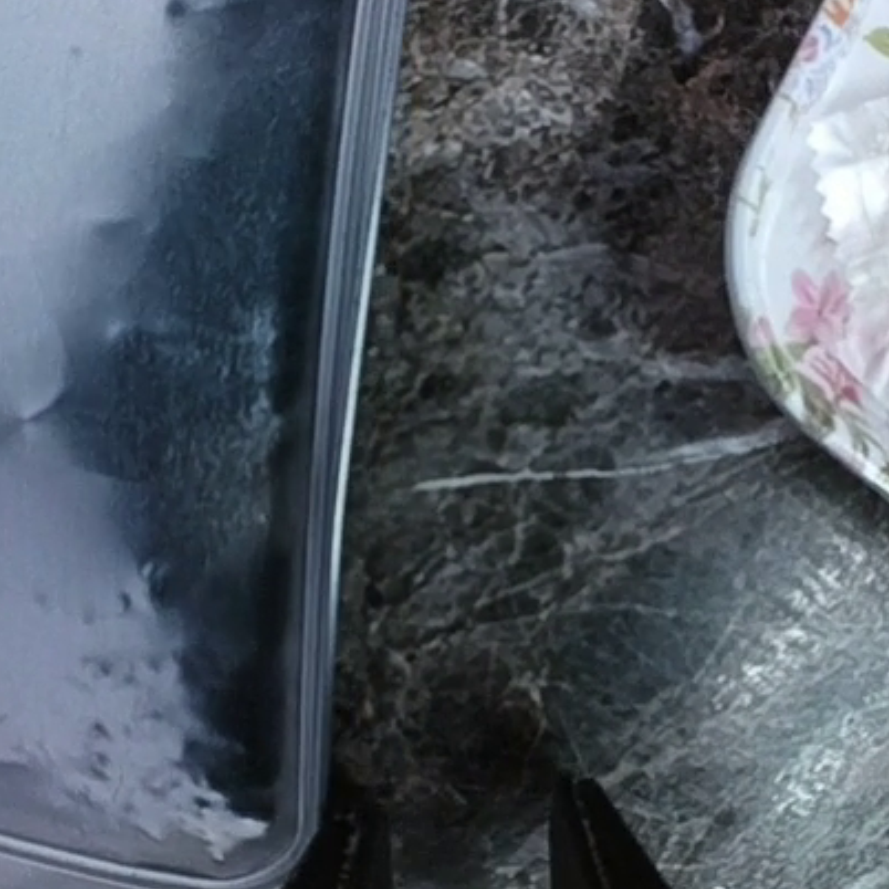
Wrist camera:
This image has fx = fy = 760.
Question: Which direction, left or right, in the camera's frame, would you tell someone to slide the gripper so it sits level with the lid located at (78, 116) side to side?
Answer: left

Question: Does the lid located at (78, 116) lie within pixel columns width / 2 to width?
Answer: no

